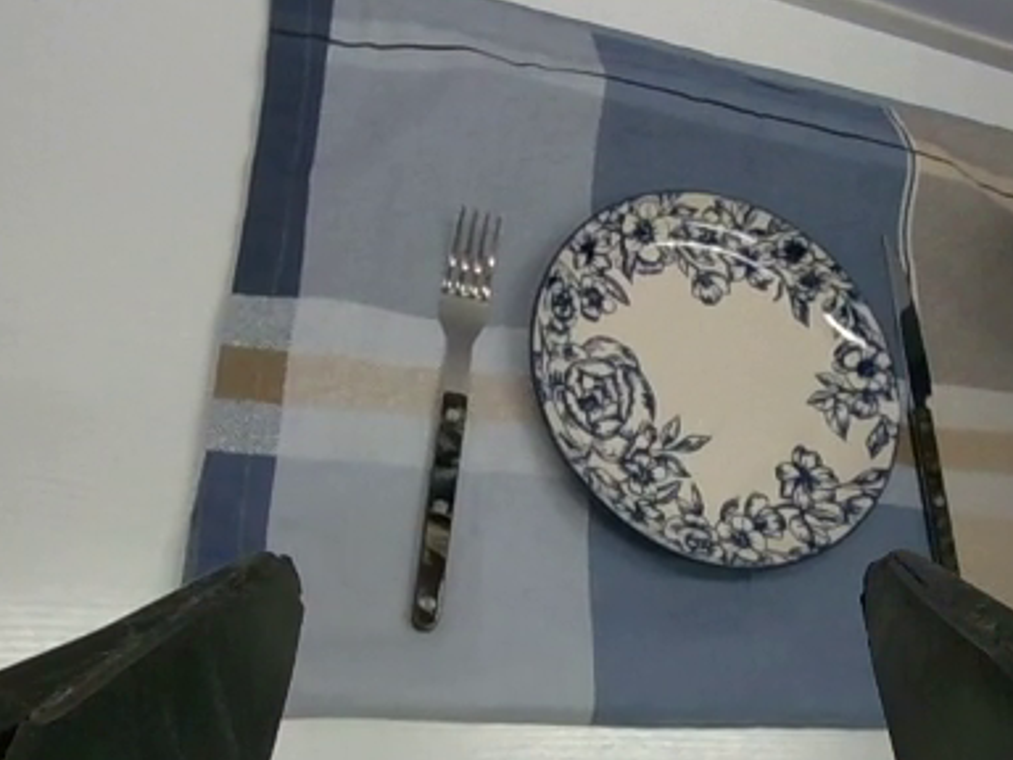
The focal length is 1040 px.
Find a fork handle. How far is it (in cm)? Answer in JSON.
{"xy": [452, 405], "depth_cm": 50.0}
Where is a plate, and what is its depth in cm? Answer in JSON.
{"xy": [710, 354], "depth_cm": 56.2}
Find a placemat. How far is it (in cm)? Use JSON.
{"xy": [423, 101], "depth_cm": 54.7}
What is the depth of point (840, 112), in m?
0.654
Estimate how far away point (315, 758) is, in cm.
43.6
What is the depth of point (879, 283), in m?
0.623
